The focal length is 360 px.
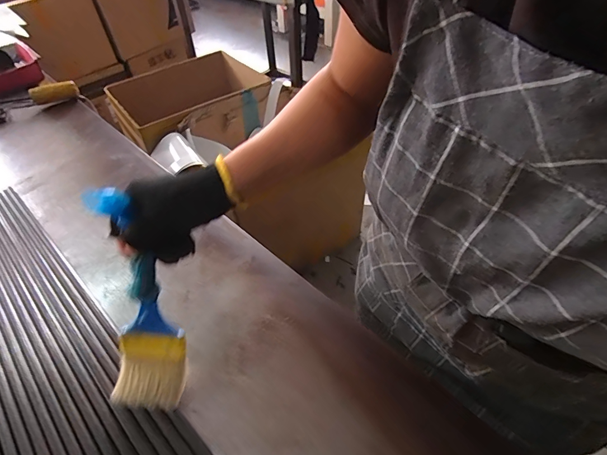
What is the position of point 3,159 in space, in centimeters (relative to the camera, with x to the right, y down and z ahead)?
(-59.6, -13.4, 68.4)

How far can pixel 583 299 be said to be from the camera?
0.647 ft

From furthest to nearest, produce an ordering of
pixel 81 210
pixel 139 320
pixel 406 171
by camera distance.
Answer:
pixel 81 210
pixel 139 320
pixel 406 171

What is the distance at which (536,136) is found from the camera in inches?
6.95

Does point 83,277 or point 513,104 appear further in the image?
point 83,277

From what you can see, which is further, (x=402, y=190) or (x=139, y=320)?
(x=139, y=320)

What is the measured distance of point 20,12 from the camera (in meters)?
1.47

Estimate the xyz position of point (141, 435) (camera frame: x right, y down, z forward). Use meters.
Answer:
(-0.160, 0.205, 0.347)

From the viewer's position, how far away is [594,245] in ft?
0.58

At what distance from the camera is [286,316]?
0.44 metres

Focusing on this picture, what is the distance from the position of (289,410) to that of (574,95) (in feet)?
1.13

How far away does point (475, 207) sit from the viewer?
0.737ft

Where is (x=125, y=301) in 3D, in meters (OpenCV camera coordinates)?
(-0.234, 0.097, 0.461)

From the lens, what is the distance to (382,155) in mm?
270

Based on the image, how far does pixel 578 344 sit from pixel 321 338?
249 millimetres

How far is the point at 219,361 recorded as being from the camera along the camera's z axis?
1.317 ft

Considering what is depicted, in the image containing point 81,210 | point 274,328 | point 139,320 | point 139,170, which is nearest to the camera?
point 139,320

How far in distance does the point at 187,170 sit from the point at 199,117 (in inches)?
10.33

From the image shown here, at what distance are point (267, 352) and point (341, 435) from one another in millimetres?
112

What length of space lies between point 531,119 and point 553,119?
0.039 feet

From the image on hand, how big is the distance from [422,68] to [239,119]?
1165 mm

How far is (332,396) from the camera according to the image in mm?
374

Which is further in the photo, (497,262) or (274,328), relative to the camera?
(274,328)
